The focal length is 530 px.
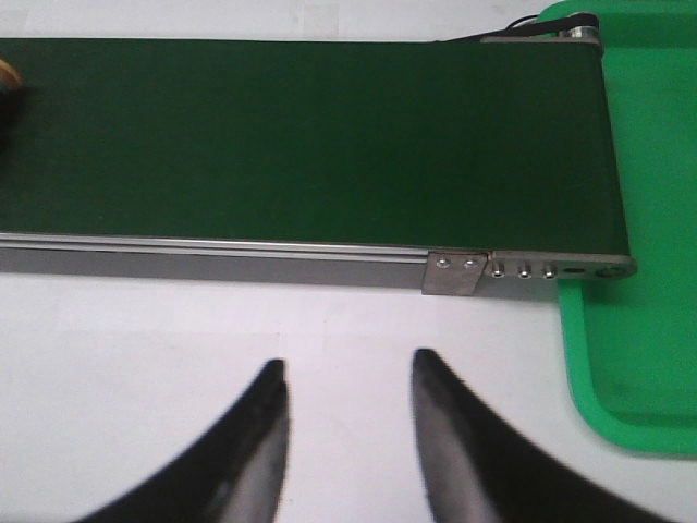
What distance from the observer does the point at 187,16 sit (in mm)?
478

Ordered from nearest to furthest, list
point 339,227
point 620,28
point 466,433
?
point 466,433, point 339,227, point 620,28

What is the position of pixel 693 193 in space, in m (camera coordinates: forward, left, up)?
(0.383, -0.246, 0.039)

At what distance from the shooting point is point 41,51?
37.3 cm

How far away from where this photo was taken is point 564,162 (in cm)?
32.1

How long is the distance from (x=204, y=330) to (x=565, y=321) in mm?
232

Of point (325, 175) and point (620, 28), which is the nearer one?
point (325, 175)

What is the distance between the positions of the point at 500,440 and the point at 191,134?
30.7 cm

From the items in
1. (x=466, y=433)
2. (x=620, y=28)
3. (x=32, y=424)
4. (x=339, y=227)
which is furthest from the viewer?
(x=620, y=28)

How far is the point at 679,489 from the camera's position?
312 mm

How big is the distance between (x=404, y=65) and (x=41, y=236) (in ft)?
0.816

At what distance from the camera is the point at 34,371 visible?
0.356 m

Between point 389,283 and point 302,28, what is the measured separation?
242 mm

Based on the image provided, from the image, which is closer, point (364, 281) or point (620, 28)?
point (364, 281)

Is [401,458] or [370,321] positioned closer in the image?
[401,458]

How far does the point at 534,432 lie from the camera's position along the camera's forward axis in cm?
32.8

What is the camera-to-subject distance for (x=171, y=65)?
0.363 meters

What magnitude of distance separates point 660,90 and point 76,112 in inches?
16.74

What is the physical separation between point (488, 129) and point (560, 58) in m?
0.073

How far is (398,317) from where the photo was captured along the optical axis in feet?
1.185

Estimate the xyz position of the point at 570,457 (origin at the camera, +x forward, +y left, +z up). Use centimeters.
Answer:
(32.2, -13.4, -12.4)

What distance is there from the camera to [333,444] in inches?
13.02

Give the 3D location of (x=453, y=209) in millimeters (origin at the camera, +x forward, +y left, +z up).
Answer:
(312, -63, 23)
